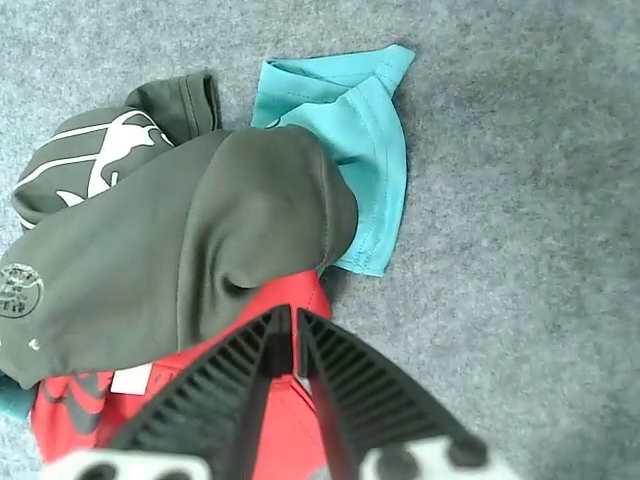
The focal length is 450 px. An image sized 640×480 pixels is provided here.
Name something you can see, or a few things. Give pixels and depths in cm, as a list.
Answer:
- teal shirt [366, 131]: 22.9 cm
- red shirt [74, 424]: 22.9 cm
- dark olive shirt [181, 260]: 18.9 cm

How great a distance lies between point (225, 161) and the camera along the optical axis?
189 mm

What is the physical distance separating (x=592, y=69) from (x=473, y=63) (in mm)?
59

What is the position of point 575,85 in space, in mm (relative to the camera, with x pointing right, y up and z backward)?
(134, 81, -236)

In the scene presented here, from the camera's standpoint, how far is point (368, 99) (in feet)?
0.75

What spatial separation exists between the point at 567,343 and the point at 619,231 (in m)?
0.07

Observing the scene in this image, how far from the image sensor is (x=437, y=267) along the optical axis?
0.848 ft

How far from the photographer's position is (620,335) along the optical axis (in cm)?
24.4

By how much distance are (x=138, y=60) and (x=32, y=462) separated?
294mm

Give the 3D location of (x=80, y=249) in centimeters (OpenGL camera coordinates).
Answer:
(-10.1, -0.3, -19.2)

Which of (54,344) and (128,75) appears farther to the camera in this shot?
(128,75)

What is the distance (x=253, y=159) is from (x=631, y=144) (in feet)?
0.64

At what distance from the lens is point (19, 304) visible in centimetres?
19.5

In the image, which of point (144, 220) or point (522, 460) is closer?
point (144, 220)

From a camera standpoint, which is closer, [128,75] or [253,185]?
[253,185]

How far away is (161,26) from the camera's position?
276 millimetres

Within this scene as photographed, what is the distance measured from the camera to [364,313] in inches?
10.59

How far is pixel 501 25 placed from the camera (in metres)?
0.24
